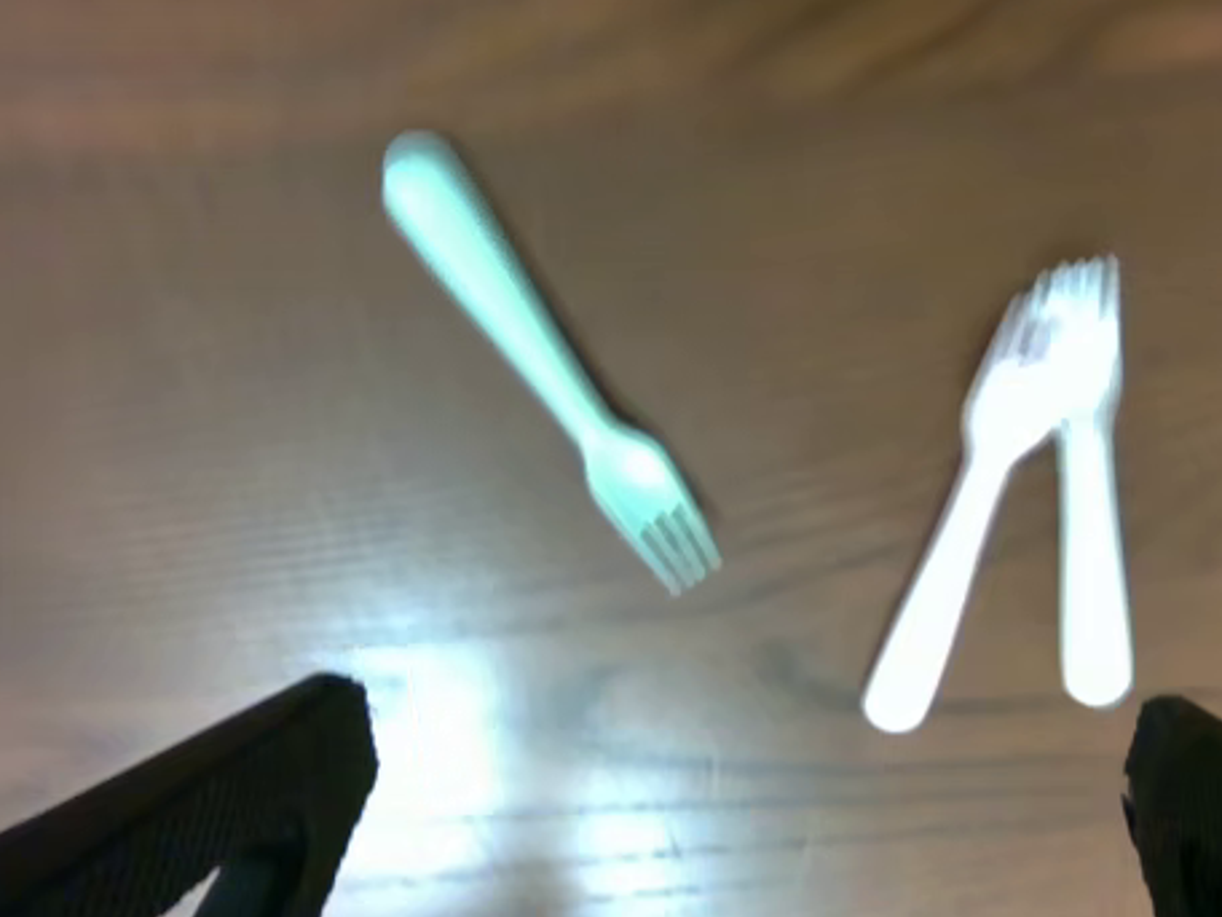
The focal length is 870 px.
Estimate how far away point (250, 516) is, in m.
0.270
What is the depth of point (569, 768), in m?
0.298
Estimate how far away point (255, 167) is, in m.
0.252
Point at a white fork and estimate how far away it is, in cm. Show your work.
Position in the image: (1008, 408)
Edge pixels: (882, 727), (1045, 330)
Size in pixels = √((1045 − 882)² + (727 − 330)²) = 429 px
True size ≈ 14.8 cm
Distance from the camera = focal length × true size ÷ size in pixels = 870 × 14.8 ÷ 429 = 30.0 cm
